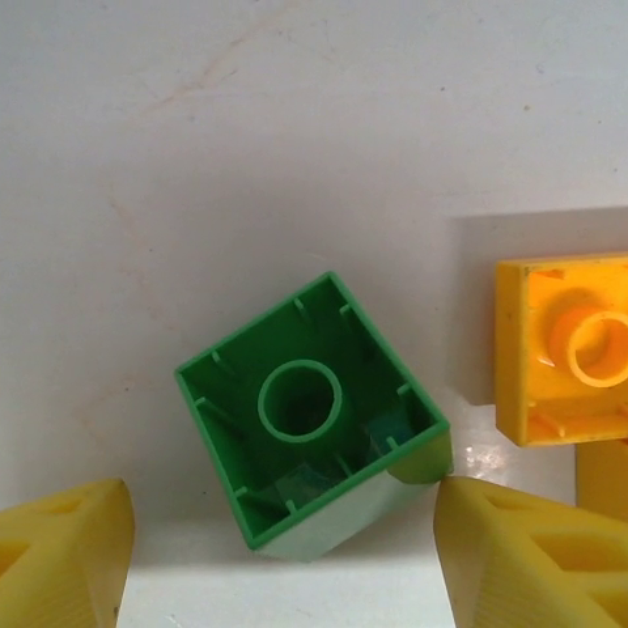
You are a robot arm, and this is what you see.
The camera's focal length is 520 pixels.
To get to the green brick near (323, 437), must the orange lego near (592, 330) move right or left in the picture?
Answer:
left
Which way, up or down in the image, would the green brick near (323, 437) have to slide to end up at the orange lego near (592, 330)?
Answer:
up
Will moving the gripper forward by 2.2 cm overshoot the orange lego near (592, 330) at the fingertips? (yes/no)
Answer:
Yes.
